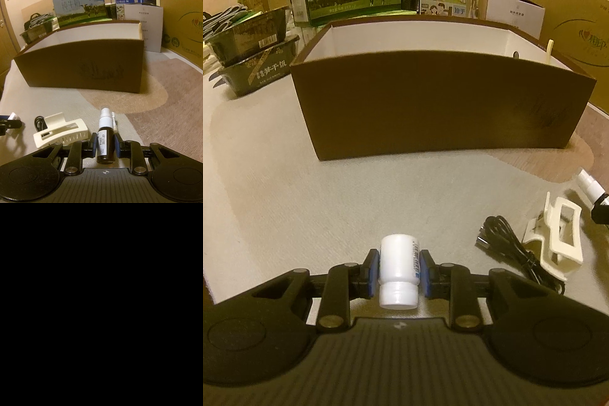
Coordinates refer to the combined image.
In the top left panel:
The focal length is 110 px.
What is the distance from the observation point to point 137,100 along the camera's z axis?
9.07 inches

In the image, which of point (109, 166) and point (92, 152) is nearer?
point (92, 152)

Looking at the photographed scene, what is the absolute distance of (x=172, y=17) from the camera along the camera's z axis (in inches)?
11.52

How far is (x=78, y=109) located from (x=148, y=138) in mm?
146

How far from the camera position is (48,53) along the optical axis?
0.717 feet

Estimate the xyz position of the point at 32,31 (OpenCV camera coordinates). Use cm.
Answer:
(-36.8, -37.9, 46.2)

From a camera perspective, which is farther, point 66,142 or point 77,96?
point 77,96

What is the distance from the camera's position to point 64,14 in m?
0.463

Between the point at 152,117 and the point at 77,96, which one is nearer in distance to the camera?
the point at 152,117

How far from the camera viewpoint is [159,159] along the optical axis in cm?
6.1

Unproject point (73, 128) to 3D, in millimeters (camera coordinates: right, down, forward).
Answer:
(-44, 43, 179)

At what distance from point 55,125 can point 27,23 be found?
166.0 centimetres

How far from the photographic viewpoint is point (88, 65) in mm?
222

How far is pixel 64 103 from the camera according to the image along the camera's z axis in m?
0.255

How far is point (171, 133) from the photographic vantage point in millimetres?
171

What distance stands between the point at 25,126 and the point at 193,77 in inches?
18.53

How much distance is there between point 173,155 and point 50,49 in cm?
25.8
